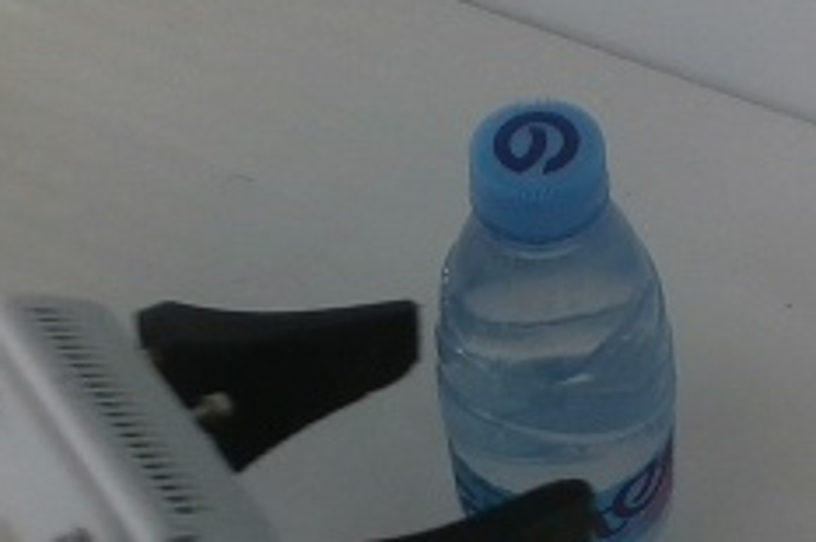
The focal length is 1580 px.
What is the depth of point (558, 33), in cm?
60.9
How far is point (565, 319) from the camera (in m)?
0.369
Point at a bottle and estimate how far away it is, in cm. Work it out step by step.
Location: (555, 361)
Endpoints: (440, 353), (670, 337)
Span in pixels = √((670 - 440)² + (353 - 337)²) = 231 px
Actual span ≈ 5.8 cm
Depth = focal length × actual span / span in pixels = 1580 × 5.8 / 231 = 39.7 cm
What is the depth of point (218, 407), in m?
0.388
